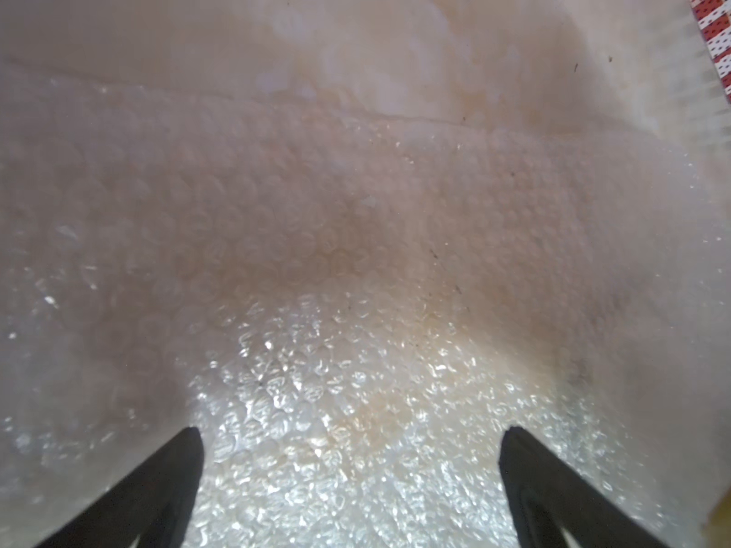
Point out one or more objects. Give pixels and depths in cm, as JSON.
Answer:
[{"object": "bubble wrap", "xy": [333, 370], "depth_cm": 13.3}]

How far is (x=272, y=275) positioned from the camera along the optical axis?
11.7cm

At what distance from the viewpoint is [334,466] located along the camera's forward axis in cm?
13.5

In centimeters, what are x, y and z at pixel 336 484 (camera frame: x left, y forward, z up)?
(1.3, 13.6, -8.7)

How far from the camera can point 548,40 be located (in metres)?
0.196

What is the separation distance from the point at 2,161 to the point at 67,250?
0.085 feet

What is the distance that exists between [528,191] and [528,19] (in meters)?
0.094

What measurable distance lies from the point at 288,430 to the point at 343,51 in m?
0.147

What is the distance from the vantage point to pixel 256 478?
118 mm

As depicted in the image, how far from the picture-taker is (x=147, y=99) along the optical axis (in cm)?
9.3

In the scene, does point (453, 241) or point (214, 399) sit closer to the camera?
point (214, 399)

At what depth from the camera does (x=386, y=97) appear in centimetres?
13.8

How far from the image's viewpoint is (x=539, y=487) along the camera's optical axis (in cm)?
8.0

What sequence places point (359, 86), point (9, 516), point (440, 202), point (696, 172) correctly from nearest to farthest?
point (9, 516) → point (359, 86) → point (440, 202) → point (696, 172)

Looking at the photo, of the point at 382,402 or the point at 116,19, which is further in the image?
the point at 382,402

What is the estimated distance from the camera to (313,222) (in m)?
0.124

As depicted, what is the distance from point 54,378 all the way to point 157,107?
0.083 meters

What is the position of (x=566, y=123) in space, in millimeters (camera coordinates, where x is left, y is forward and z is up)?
(-132, 209, 93)
